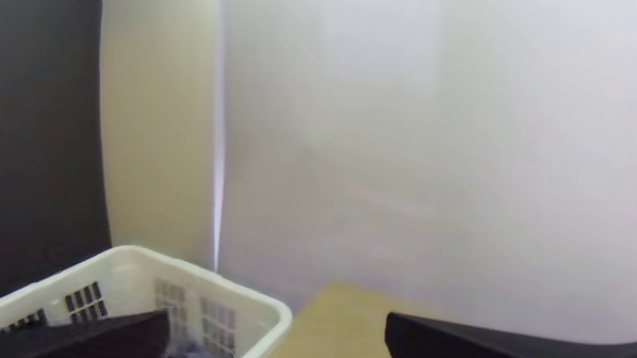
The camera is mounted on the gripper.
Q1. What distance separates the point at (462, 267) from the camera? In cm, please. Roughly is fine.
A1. About 63 centimetres

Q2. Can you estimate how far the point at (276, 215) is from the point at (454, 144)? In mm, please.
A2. About 410 millimetres

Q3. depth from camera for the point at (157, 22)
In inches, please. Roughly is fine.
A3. About 35 inches

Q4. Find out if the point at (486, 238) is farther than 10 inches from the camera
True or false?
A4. True

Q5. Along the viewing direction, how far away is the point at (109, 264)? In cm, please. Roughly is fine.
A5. About 61 centimetres

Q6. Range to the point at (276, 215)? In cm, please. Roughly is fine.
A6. About 81 centimetres

